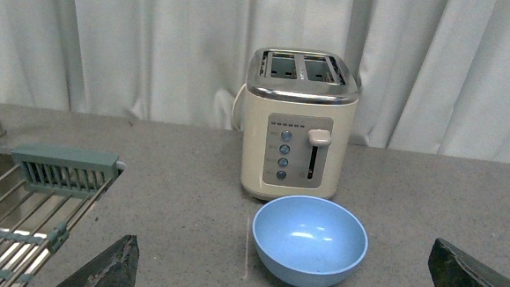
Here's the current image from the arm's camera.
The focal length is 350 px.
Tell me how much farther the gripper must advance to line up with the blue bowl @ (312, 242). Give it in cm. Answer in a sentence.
Counting only the direction the gripper points, the blue bowl @ (312, 242) is ahead of the jaw tips by 28.6 cm.
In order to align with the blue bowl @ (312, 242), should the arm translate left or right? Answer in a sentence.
From the hand's current position, the blue bowl @ (312, 242) is to the right.
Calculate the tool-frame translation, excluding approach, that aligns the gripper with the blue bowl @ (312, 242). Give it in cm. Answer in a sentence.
The in-plane displacement from the gripper axis to the blue bowl @ (312, 242) amounts to 7.5 cm to the right and 23.3 cm down.
